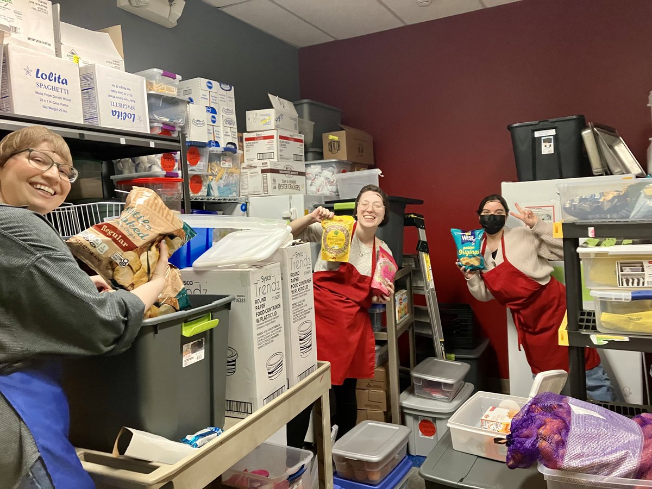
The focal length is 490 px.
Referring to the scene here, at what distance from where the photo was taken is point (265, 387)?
1250 millimetres

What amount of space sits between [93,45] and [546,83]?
3.10m

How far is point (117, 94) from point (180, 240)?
1.32 meters

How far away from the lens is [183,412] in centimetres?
106

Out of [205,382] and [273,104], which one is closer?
[205,382]

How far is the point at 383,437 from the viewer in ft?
8.21

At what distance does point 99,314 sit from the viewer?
2.99 feet

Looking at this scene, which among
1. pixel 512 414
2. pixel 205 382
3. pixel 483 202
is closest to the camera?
pixel 205 382

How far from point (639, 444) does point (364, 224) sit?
5.81 ft

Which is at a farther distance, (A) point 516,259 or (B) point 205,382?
(A) point 516,259

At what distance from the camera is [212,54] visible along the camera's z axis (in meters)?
3.70

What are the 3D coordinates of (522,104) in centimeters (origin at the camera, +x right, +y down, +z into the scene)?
(152, -108, 381)

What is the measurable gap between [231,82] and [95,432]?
3.29 m

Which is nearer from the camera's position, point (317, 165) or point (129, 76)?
point (129, 76)

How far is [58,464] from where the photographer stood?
2.96 feet

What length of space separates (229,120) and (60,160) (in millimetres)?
2173

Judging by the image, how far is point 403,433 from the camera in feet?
8.29

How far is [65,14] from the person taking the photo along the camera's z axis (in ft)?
8.82

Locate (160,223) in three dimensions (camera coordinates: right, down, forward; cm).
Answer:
(-37, -5, 111)

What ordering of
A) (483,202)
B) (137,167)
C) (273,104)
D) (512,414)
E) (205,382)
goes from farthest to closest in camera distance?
(273,104) > (483,202) > (137,167) > (512,414) > (205,382)

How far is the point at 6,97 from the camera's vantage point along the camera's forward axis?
1759 millimetres

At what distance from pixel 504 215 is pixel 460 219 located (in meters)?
1.00

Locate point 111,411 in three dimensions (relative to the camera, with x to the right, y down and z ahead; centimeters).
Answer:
(-44, 34, 101)
